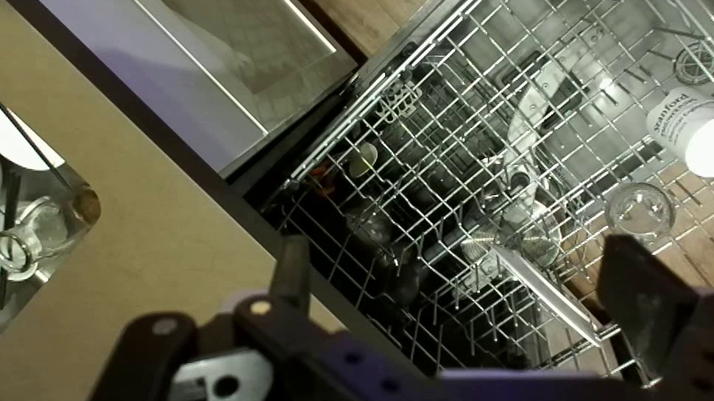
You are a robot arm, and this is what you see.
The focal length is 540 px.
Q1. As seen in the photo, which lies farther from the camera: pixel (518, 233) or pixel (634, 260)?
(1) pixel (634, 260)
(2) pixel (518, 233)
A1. 2

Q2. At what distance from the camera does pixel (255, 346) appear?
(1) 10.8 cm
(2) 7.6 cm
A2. 1

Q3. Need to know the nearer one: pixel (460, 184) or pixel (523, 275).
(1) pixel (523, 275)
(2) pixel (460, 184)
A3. 1

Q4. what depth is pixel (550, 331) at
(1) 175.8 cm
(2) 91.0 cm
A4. 2

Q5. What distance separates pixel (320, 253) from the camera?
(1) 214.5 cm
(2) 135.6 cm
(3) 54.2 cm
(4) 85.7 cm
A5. 4

